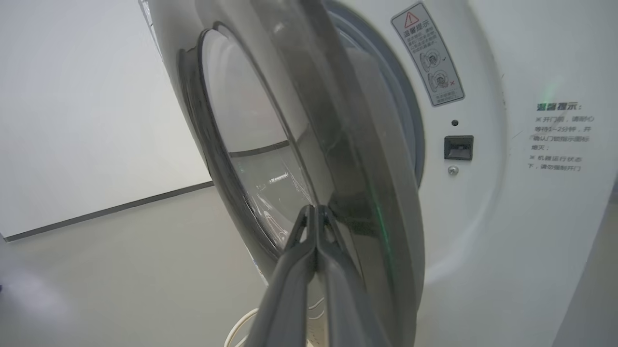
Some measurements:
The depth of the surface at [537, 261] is 16.1 centimeters.
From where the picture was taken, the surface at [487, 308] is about 20.3 centimeters away.
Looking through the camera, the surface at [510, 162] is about 14.8 centimeters away.
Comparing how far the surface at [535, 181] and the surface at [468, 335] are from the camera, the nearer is the surface at [535, 181].
